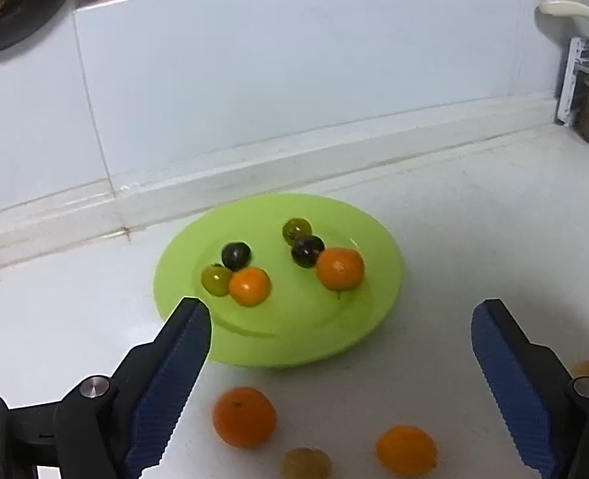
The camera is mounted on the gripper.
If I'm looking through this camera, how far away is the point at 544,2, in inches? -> 18.1 in
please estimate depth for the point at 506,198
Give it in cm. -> 45.2 cm
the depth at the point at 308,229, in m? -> 0.396 m
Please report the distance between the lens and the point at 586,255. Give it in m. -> 0.359 m
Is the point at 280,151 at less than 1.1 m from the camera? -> Yes
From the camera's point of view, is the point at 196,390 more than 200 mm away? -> Yes
